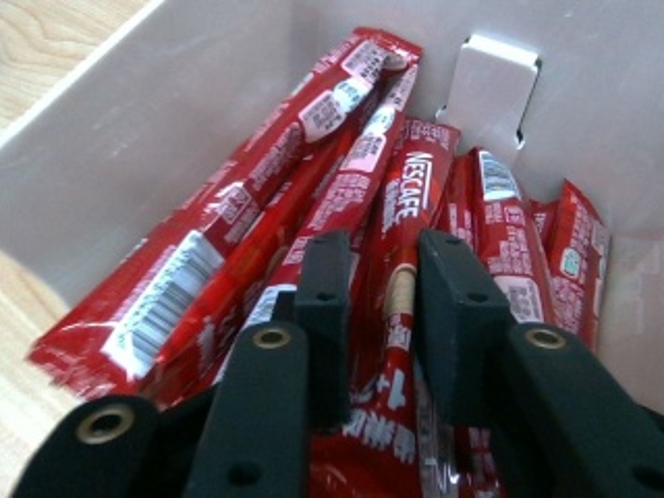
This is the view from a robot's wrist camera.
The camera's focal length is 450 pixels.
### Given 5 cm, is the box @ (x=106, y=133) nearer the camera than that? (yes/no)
no

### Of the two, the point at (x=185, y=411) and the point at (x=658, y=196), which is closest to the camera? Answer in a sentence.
The point at (x=185, y=411) is nearer.

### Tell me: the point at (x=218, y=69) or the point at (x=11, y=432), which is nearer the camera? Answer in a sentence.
That would be the point at (x=218, y=69).

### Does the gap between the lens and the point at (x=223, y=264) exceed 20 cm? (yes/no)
no

